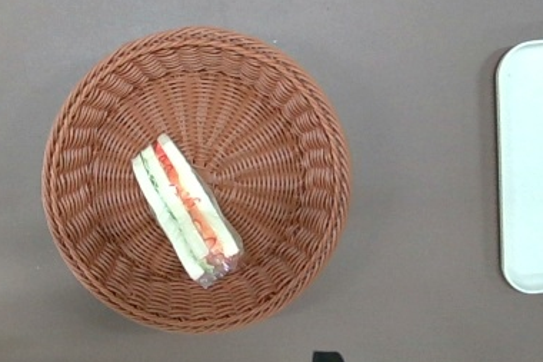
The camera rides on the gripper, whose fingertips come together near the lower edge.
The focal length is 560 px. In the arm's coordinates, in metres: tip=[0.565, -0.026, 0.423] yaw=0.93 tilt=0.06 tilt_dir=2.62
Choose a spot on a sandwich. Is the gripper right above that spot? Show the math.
Sandwich: at (187, 208)
Going straight down, the gripper lands at: (181, 199)
Offset right in the picture: about 0.007 m
Offset up in the picture: about -0.007 m
Picture right, in the arm's axes = (cos(yaw), sin(yaw)) = (cos(0.93), sin(0.93)) = (0.598, 0.802)
Picture up, in the arm's axes = (-sin(yaw), cos(yaw)) = (-0.802, 0.598)
Move = offset right * picture right + offset up * picture up = 0.007 * (0.598, 0.802) + (-0.007) * (-0.802, 0.598) = (0.010, 0.001) m
Goal = tip + move = (0.565, -0.026) + (0.010, 0.001) = (0.575, -0.025) m
Distance to move = sqrt(0.010^2 + 0.001^2) = 0.010 m
Lined up (within 0.02 m)? 0.010 < 0.02, so yes
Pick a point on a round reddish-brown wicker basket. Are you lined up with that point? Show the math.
Round reddish-brown wicker basket: at (92, 218)
Going straight down, the gripper lands at: (181, 199)
Offset right in the picture: about -0.093 m
Offset up in the picture: about -0.028 m
Picture right, in the arm's axes = (cos(yaw), sin(yaw)) = (cos(0.93), sin(0.93)) = (0.598, 0.802)
Picture up, in the arm's axes = (-sin(yaw), cos(yaw)) = (-0.802, 0.598)
Move = offset right * picture right + offset up * picture up = -0.093 * (0.598, 0.802) + (-0.028) * (-0.802, 0.598) = (-0.033, -0.091) m
Goal = tip + move = (0.565, -0.026) + (-0.033, -0.091) = (0.532, -0.117) m
Distance to move = sqrt((-0.033)^2 + (-0.091)^2) = 0.097 m
Lined up (within 0.02 m)? 0.097 >= 0.02, so no
